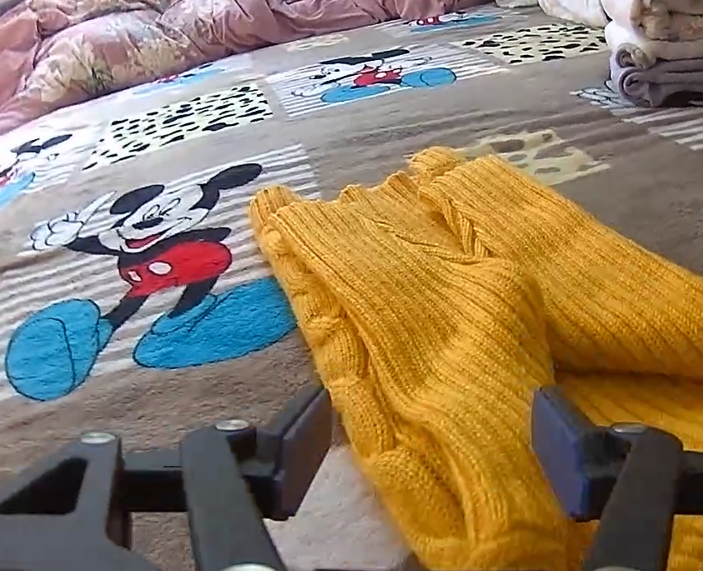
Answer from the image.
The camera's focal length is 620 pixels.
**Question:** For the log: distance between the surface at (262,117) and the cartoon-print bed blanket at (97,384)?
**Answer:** 53.2 cm

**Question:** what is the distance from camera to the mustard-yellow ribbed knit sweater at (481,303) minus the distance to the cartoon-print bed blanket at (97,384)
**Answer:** -6.4 cm

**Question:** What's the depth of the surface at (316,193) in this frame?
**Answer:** 51.0 cm

